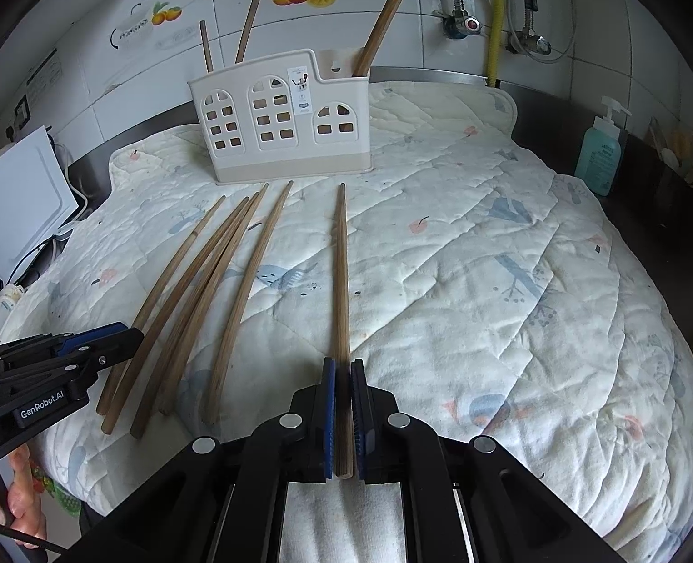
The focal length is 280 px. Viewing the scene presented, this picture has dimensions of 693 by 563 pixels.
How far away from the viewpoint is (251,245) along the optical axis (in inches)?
8.19

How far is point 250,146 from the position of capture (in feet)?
0.884

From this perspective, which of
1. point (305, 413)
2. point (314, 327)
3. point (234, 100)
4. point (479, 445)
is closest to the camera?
point (479, 445)

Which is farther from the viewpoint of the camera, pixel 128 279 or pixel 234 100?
pixel 234 100

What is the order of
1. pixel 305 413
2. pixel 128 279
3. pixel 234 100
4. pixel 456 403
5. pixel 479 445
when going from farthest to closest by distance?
pixel 234 100
pixel 128 279
pixel 456 403
pixel 305 413
pixel 479 445

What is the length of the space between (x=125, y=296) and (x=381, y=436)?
0.227 meters

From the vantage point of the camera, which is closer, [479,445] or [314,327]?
[479,445]

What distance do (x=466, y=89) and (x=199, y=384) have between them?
51.4 centimetres

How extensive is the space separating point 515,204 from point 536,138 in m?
0.336

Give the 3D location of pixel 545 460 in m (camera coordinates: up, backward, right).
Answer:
(-0.076, -0.080, 0.088)

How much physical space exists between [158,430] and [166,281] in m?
0.121

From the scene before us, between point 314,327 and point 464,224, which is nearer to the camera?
point 314,327

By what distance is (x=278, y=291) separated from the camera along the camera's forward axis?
171 mm

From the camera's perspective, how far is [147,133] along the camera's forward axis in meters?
0.378

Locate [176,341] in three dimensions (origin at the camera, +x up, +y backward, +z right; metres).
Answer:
(-0.035, -0.145, -0.103)

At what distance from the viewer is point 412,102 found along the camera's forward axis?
37.2 cm

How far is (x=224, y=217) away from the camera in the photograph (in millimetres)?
245

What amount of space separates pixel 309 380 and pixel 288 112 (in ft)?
0.816

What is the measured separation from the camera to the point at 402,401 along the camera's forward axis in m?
0.115

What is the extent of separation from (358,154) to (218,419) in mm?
270

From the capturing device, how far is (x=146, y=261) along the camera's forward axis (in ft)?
0.692

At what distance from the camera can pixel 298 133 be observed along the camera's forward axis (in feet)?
0.845

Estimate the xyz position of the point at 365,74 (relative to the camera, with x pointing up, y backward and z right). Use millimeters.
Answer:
(202, -217, 19)
